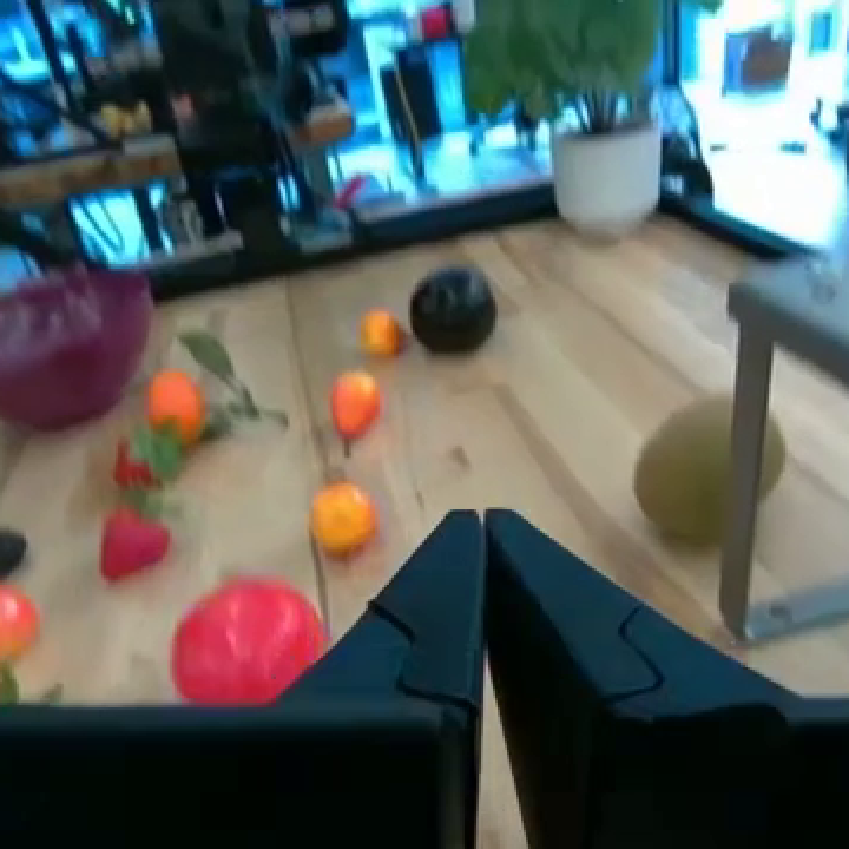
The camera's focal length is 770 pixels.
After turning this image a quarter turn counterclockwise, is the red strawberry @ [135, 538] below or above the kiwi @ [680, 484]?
below
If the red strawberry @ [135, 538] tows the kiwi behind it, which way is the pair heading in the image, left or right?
left
